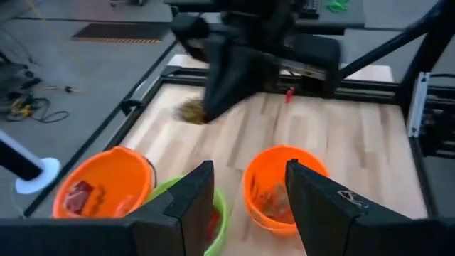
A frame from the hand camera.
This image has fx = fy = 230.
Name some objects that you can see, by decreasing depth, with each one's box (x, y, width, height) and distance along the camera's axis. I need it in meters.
- black floor mat: [73, 23, 97, 20], 3.133 m
- orange bucket: [53, 146, 103, 72], 0.487 m
- orange bucket: [243, 145, 85, 92], 0.461 m
- green bucket: [146, 176, 83, 80], 0.402 m

